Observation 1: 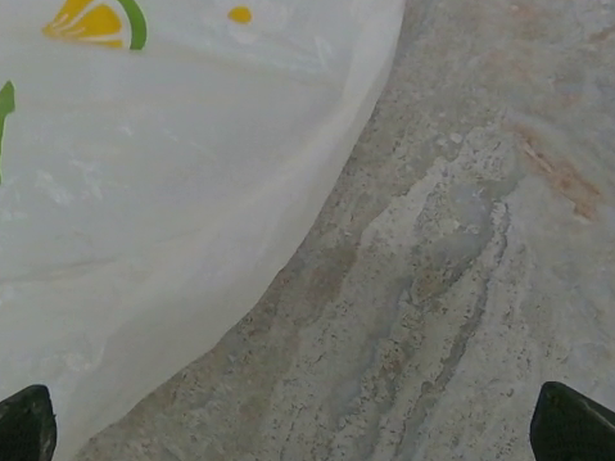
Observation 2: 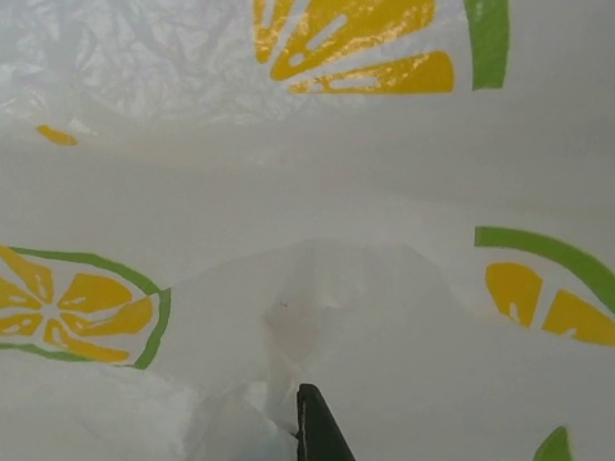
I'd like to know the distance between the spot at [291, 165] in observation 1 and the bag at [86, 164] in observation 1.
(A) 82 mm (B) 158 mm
(A)
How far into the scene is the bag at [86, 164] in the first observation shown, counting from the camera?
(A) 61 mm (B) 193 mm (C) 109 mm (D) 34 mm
(B)
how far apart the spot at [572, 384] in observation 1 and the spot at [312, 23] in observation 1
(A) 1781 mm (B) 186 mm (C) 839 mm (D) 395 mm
(B)
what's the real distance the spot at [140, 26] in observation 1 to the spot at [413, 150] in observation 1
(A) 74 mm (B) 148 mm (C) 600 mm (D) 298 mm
(B)
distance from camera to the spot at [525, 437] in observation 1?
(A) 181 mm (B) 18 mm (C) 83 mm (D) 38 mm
(A)
